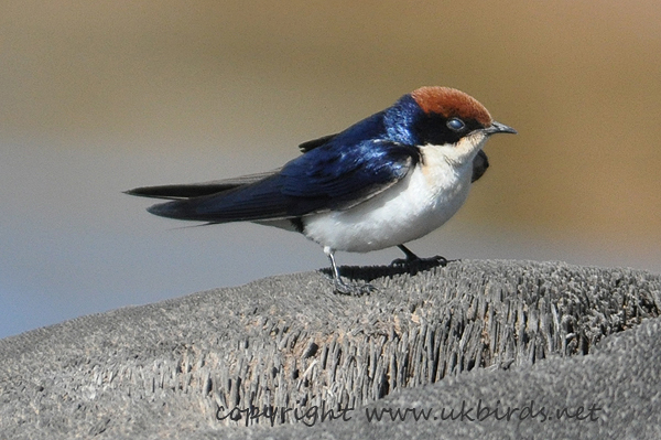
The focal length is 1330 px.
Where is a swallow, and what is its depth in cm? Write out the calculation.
Position in the image: (358, 180)
Endpoints: (153, 213), (513, 130)
Apparent size = √((513 − 153)² + (213 − 130)²) = 369 px
True size ≈ 11.5 cm
Depth = focal length × true size / apparent size = 1330 × 11.5 / 369 = 41.4 cm
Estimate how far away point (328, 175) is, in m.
0.421
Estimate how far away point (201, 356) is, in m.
0.345
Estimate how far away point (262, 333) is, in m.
0.350
